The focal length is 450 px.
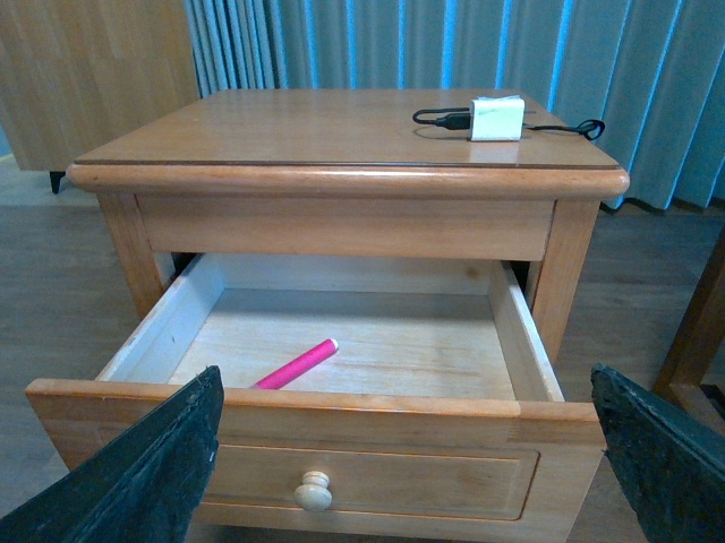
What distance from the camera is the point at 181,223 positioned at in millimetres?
418

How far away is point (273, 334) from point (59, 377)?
63.2 cm

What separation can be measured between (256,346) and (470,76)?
4.123 feet

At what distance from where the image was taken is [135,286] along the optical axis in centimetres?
46.5

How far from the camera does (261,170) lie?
0.379 meters

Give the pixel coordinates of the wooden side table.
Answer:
[341,140]

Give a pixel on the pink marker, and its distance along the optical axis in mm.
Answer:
(297, 364), 439 mm

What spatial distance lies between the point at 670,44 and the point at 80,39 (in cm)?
176.3

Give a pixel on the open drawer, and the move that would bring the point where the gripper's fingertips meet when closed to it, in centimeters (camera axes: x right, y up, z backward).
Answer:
[341,422], offset (-2.1, -6.6, -17.4)

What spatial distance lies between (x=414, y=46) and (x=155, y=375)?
131.7cm

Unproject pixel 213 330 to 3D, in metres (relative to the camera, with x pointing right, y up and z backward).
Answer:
(-0.166, -0.060, -0.498)

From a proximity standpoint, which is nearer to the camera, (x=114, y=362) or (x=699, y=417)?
(x=114, y=362)

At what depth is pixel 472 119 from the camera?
1.395ft

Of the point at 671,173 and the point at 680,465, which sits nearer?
the point at 680,465

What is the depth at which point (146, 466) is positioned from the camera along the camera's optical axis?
70 millimetres

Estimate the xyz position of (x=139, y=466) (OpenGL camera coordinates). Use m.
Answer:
(-0.034, -0.029, -0.069)

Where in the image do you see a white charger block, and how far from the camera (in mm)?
(497, 119), 425 mm

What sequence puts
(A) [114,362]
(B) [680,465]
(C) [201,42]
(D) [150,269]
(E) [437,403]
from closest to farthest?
(B) [680,465]
(E) [437,403]
(A) [114,362]
(D) [150,269]
(C) [201,42]

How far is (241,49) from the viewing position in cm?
138.1

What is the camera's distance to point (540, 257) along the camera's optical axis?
16.06 inches

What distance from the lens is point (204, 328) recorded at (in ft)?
1.646
